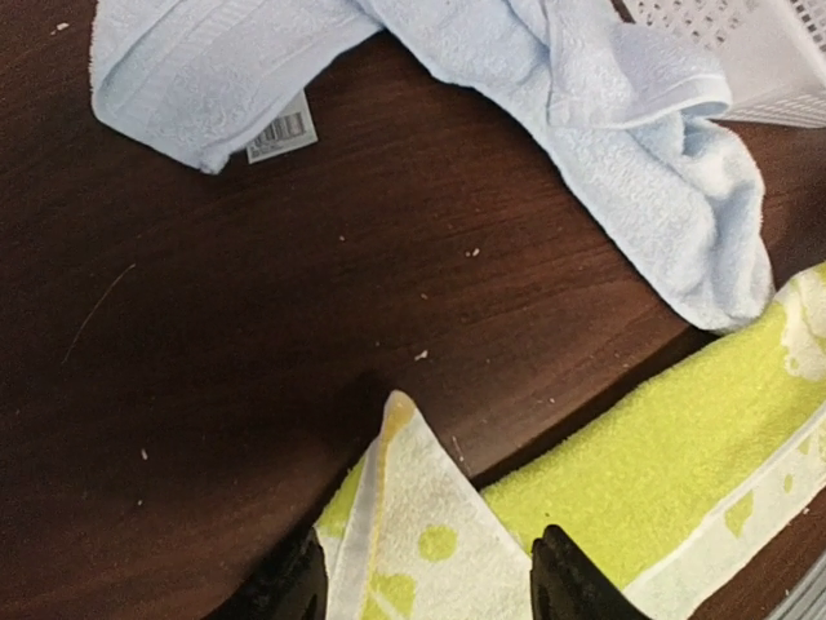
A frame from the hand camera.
<question>Would a gripper entering from the left border of the photo reach the light-blue towel at (614, 97) sooner than one entering from the right border? Return JSON.</question>
<answer>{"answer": "no"}</answer>
<question>Which side edge, left or right, could the light-blue towel at (614, 97) reach only after the longer sideways trip? Return JSON.</question>
<answer>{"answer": "left"}</answer>
<question>Annotating this image, I draw a line starting at the gripper and ending at the white tag at (291, 132). Does it head left or right? Return JSON.</question>
<answer>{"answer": "left"}</answer>
<question>With respect to the white tag at (291, 132), does a leftward slide of the gripper in the camera image move it away from it or toward it? Return JSON.</question>
<answer>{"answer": "toward it"}</answer>
